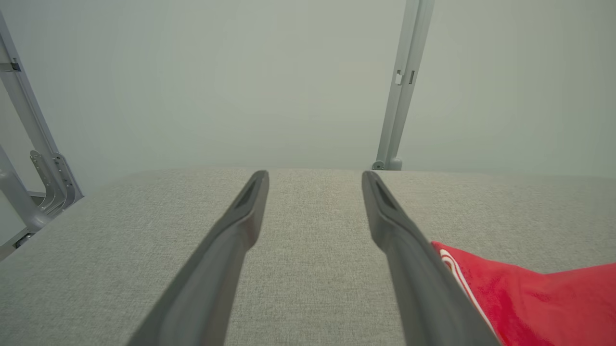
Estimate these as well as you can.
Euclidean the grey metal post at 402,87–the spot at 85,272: 70 cm
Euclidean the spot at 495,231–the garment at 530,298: 11 cm
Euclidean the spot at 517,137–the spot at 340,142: 55 cm
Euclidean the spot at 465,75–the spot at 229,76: 62 cm
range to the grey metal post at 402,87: 63 cm
